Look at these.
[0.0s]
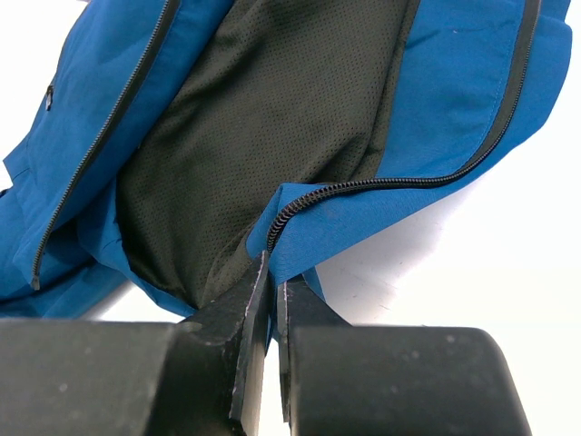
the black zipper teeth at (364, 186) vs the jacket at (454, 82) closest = the black zipper teeth
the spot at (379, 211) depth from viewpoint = 5.6 inches
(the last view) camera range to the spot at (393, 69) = 8.2 inches
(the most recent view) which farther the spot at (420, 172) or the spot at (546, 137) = the spot at (546, 137)
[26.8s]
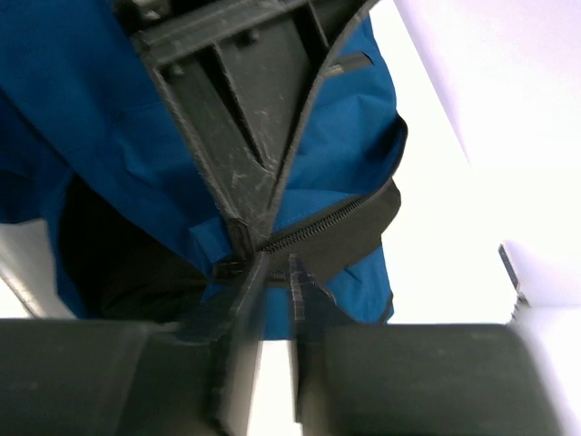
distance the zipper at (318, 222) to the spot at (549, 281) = 30.7 inches
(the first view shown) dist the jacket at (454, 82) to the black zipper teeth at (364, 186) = 4.0 inches
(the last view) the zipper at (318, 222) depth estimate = 6.7 inches
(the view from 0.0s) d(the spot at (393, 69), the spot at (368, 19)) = 1.3 inches
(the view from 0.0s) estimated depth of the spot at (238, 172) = 8.4 inches
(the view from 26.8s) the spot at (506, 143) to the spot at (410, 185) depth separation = 3.6 inches
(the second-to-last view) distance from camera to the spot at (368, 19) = 8.1 inches
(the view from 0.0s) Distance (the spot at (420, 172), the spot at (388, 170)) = 0.8 inches
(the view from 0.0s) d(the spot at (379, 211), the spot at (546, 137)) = 6.4 inches
